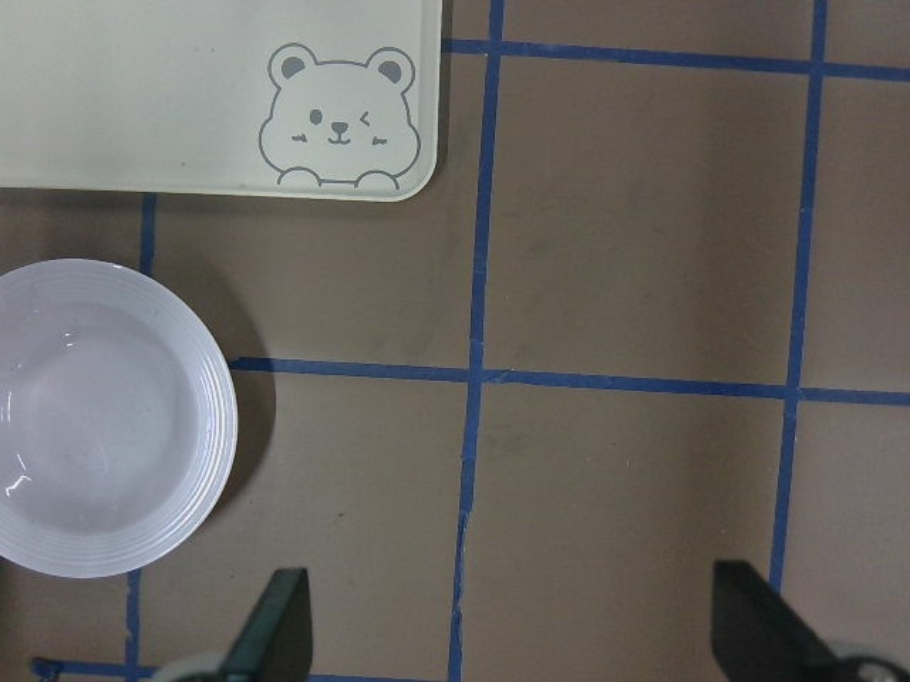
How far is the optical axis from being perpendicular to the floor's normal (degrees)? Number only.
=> 87
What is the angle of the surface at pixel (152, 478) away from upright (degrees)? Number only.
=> 64
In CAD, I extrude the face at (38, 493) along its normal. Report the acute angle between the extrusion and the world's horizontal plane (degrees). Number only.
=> 60
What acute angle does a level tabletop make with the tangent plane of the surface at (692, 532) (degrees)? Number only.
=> 0
